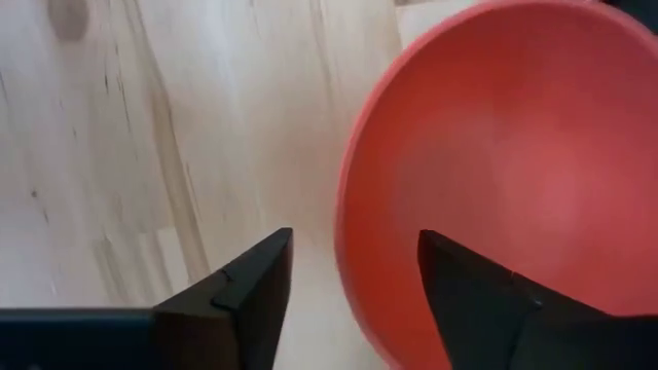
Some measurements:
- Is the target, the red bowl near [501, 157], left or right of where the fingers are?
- Right, judging by the image.
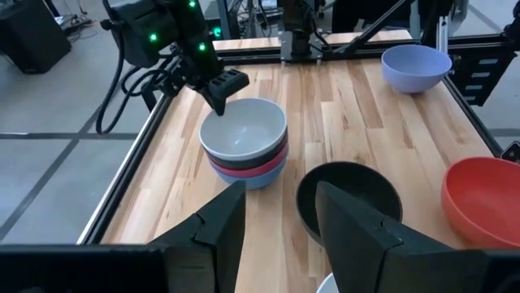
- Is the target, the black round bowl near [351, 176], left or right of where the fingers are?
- Right, judging by the image.
